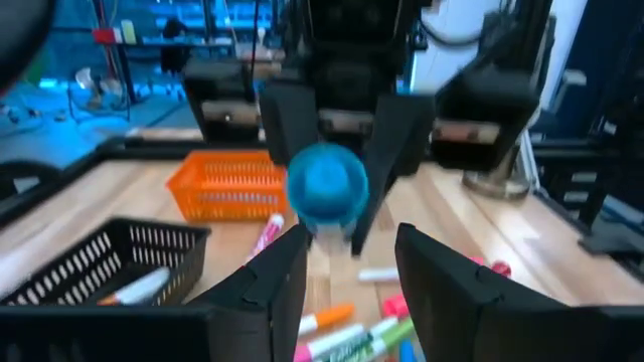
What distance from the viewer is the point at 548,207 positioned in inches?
18.23

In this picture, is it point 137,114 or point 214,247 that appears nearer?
point 214,247

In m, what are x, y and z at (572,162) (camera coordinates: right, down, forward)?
(0.460, -0.040, 0.598)

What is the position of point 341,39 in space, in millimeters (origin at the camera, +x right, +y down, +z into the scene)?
(9, -78, 175)

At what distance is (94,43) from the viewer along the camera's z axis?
3963mm

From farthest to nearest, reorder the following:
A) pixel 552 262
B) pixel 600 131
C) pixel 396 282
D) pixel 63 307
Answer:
pixel 600 131
pixel 552 262
pixel 396 282
pixel 63 307

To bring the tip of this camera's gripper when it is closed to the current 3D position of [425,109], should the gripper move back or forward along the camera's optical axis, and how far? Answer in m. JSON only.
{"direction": "forward", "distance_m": 0.047}

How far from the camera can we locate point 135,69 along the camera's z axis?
407.5 centimetres

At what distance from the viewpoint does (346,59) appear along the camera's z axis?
17.5 centimetres

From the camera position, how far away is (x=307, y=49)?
177 millimetres

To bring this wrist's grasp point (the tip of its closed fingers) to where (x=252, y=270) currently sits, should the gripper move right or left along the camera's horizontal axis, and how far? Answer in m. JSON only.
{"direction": "left", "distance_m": 0.026}

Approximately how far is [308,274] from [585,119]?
229.2 cm

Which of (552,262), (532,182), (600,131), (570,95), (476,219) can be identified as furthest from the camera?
(570,95)

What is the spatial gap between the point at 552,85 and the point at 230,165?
7.871 ft

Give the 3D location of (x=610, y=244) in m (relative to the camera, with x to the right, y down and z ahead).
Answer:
(0.330, 0.070, 0.371)

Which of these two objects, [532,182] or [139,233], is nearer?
[139,233]

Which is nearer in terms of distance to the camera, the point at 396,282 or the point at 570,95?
the point at 396,282

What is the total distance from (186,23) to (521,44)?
436.5 centimetres

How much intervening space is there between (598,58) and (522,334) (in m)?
2.480

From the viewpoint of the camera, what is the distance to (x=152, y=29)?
12.930 ft

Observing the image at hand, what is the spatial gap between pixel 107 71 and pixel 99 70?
0.309 feet

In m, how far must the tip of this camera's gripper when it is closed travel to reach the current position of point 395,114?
0.075

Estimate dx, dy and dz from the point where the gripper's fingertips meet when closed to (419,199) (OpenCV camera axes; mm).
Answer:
(129, 4, 369)

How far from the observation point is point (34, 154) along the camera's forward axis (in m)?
2.829

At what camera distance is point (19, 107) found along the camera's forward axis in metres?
3.684

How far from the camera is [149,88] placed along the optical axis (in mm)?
4191

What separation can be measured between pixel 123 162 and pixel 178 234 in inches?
13.92
